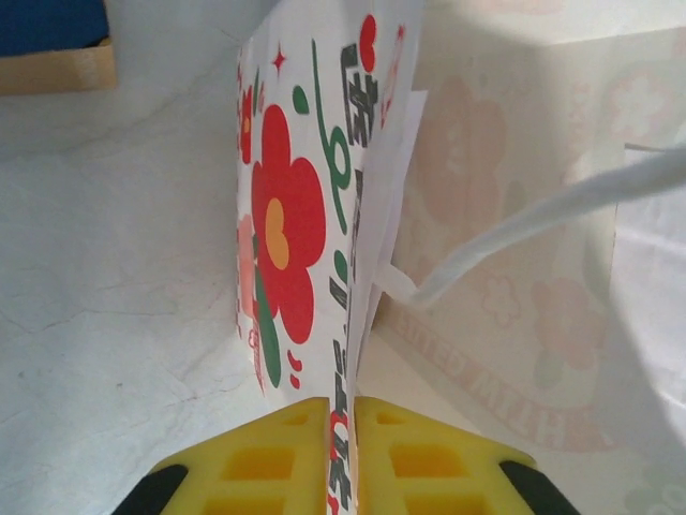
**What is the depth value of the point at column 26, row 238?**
290 mm

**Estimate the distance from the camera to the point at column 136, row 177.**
325 mm

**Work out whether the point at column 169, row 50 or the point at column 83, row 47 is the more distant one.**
the point at column 169, row 50

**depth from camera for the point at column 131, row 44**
335 mm

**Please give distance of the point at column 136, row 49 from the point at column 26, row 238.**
170 mm

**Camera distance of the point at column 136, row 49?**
336 mm

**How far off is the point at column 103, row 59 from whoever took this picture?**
285 mm

